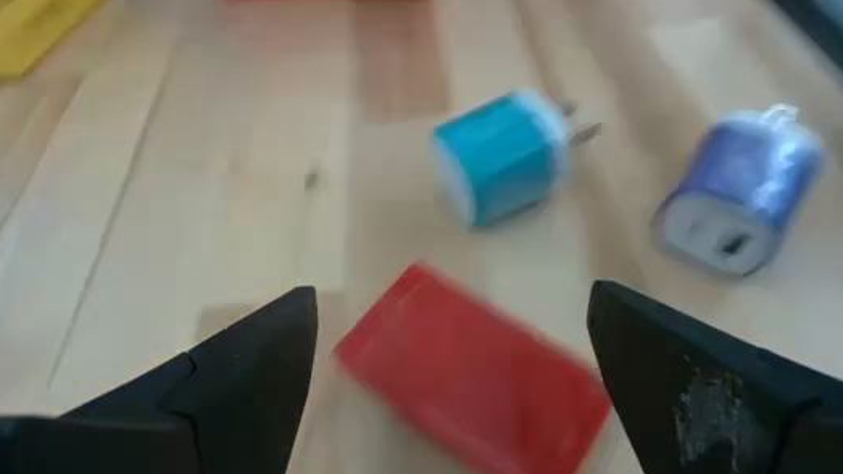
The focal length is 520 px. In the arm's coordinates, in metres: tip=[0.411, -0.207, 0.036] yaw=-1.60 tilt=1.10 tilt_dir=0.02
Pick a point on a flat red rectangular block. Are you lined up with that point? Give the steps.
Flat red rectangular block: pixel (474, 376)
Where the gripper would land if lowered straight down: (464, 357)
Error right in the picture ≈ 0.001 m
Error up in the picture ≈ -0.005 m
Picture right, in the arm's axes = (cos(yaw), sin(yaw)) = (cos(-1.60), sin(-1.60)) = (-0.029, -1.000)
Picture up, in the arm's axes = (-sin(yaw), cos(yaw)) = (1.000, -0.029)
Move = error right × picture right + error up × picture up = 0.001 × (-0.029, -1.000) + (-0.005) × (1.000, -0.029) = (-0.005, -0.001) m
Target = tip + move = (0.411, -0.207) + (-0.005, -0.001) = (0.406, -0.208) m
Distance to move = √((-0.005)² + (-0.001)²) = 0.005 m
Lined up (within 0.02 m)? 0.005 < 0.02, so yes
